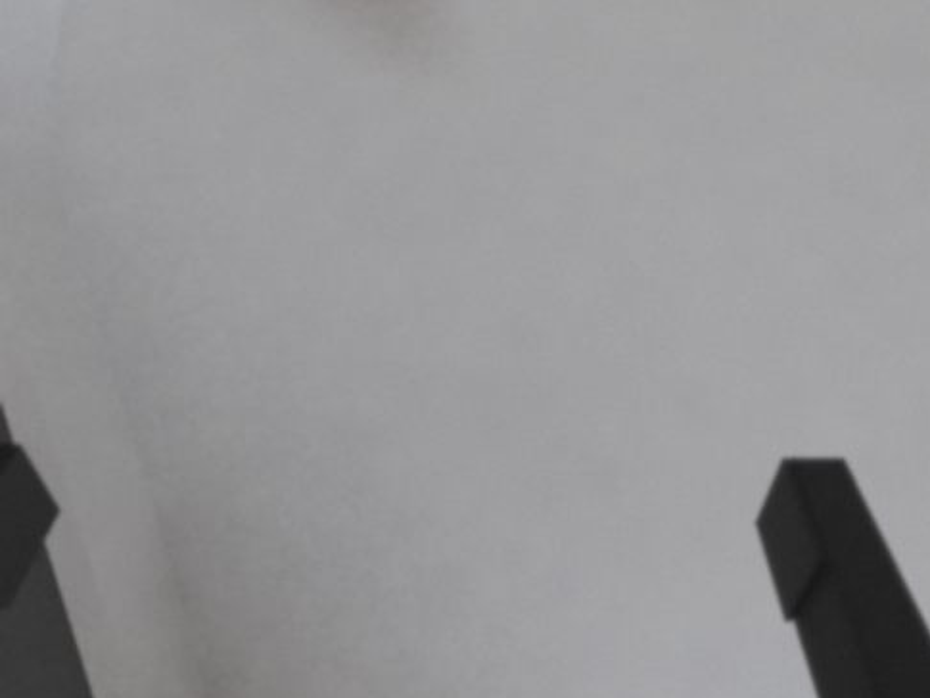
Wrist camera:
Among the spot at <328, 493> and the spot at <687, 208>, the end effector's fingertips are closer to the spot at <328, 493>.
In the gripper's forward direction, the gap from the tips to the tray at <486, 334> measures 5.3 cm.
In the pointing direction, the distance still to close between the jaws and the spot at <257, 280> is 5.8 cm.
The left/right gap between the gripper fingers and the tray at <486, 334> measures 0.9 cm to the right.
